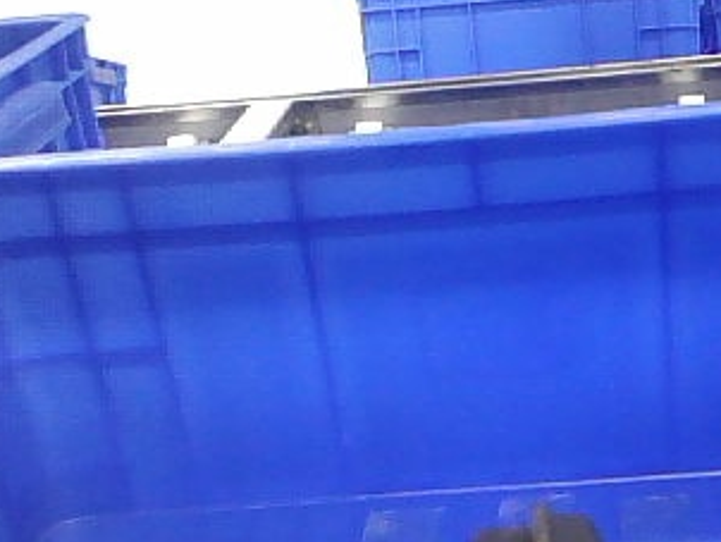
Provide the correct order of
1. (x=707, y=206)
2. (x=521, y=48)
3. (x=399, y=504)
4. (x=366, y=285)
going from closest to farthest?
(x=707, y=206)
(x=366, y=285)
(x=399, y=504)
(x=521, y=48)

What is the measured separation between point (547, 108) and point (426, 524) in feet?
2.277

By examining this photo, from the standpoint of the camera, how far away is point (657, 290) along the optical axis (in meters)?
0.450

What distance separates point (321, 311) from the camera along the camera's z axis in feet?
1.548

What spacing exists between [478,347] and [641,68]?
0.707 m

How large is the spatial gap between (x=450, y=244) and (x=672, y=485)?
0.140 meters

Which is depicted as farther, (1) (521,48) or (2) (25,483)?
(1) (521,48)

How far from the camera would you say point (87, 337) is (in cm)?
49.1

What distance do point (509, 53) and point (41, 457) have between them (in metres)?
1.078

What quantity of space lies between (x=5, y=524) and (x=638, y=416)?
259 mm

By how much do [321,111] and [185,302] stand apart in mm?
677

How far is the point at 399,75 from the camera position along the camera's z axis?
1.501 meters

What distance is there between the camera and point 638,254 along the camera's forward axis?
0.445 metres

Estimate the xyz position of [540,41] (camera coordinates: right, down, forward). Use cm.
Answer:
(22.6, -28.9, 147.0)

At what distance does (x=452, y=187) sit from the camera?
0.444m

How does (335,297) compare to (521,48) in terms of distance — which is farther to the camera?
(521,48)

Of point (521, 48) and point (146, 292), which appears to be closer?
point (146, 292)

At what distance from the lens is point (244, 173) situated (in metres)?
0.454

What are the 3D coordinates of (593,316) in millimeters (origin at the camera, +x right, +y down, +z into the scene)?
(92, 18, 458)

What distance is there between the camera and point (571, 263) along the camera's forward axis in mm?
450

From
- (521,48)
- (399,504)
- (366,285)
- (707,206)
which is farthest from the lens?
(521,48)

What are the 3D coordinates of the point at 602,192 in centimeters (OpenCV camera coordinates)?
(9.1, -3.0, 43.7)

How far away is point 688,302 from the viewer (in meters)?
0.450
